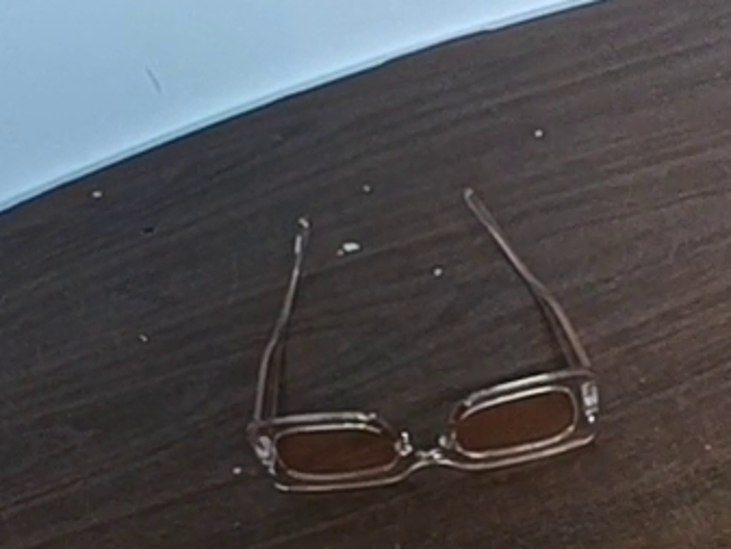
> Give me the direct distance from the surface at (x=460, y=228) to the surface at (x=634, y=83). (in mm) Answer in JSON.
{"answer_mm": 170}
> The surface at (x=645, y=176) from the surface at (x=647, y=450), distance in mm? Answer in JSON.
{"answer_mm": 172}
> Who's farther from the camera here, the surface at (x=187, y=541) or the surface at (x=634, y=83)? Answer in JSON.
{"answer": "surface at (x=634, y=83)"}
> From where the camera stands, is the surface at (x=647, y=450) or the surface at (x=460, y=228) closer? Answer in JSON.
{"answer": "surface at (x=647, y=450)"}
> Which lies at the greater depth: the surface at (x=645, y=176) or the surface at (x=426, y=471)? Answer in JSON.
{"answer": "surface at (x=645, y=176)"}
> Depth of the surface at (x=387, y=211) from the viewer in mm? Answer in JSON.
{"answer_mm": 422}
